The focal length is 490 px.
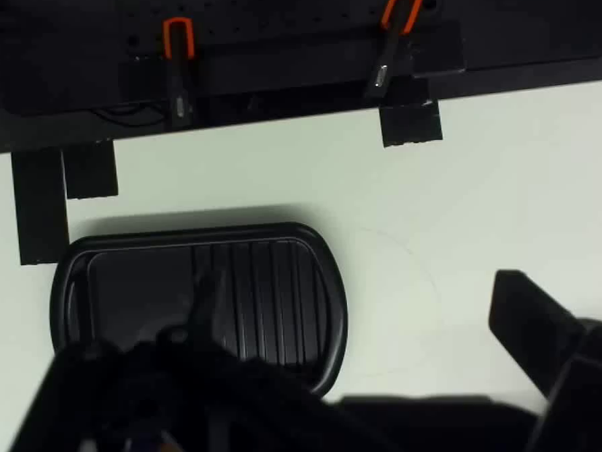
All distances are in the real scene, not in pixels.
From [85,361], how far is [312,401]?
0.161ft

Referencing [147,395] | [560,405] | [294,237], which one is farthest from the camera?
[294,237]

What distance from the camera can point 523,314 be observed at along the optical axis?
0.15 metres

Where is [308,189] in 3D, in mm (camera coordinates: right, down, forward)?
(6, -33, 443)

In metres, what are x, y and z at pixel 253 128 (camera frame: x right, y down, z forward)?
(-0.043, -0.088, 0.444)

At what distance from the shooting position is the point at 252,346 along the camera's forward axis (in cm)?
44.1

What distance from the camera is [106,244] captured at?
1.413 feet

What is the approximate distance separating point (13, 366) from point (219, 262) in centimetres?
22.8

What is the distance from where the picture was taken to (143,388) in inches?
4.33

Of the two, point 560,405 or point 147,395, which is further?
point 147,395

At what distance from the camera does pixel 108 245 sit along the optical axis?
43.1cm

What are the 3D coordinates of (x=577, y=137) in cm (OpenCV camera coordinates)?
(23.1, -7.5, 43.7)

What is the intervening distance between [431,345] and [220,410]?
1.243ft

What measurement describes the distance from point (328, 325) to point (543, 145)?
9.36 inches

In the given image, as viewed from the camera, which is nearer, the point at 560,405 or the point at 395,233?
the point at 560,405

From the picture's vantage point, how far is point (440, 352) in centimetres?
44.2

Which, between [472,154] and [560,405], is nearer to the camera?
[560,405]

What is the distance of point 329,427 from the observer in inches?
3.15

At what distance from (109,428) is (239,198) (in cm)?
35.0

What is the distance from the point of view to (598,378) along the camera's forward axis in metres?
0.10

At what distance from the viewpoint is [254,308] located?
441 millimetres

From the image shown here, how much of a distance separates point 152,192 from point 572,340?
0.38m

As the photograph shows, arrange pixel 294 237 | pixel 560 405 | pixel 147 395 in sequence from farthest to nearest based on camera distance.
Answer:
pixel 294 237 > pixel 147 395 > pixel 560 405
